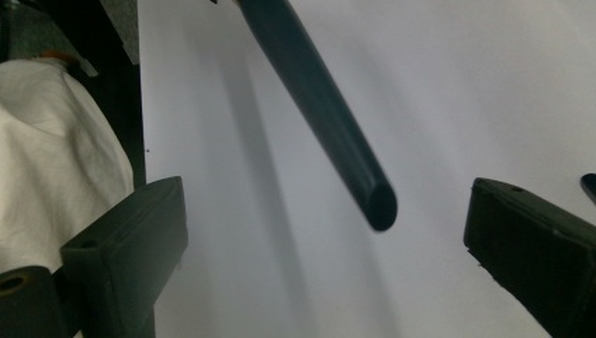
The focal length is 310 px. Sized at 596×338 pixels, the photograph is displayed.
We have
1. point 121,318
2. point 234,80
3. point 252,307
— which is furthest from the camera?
point 234,80

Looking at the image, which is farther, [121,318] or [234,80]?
[234,80]

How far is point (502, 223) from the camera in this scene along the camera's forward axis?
3.14 inches

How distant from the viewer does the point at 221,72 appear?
21.8 cm

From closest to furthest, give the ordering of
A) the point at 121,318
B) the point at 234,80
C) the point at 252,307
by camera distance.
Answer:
the point at 121,318 < the point at 252,307 < the point at 234,80

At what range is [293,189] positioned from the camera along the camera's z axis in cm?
19.1

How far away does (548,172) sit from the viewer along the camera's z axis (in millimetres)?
183

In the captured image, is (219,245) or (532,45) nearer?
(219,245)

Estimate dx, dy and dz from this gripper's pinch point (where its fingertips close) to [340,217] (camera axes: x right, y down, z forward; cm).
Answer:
(1.7, 2.3, 7.1)

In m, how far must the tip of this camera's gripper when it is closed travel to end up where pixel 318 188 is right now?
0.078

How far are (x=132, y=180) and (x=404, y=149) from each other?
24.6 cm

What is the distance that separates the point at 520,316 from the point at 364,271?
3.34 inches

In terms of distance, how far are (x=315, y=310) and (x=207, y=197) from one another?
0.093m

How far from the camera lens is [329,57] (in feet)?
0.708

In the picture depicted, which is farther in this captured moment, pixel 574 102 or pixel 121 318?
pixel 574 102

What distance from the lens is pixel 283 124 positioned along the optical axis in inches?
8.00

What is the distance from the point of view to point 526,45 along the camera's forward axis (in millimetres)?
208

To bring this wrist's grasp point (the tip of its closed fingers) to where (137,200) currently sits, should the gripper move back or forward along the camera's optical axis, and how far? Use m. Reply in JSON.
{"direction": "back", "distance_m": 0.037}

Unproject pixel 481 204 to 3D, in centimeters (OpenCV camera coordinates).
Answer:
(5.3, 1.1, 8.7)

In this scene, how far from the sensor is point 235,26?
0.229 m

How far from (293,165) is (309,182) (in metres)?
0.015

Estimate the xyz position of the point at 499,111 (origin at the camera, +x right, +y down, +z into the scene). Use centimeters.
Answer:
(13.1, -3.6, 19.6)

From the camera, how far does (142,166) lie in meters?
0.301

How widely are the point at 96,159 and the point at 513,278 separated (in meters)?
0.307

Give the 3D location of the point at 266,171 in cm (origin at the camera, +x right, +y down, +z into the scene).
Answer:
(-2.0, 0.2, 19.5)

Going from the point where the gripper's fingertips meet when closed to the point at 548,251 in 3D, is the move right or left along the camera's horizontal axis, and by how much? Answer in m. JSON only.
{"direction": "right", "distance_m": 0.047}
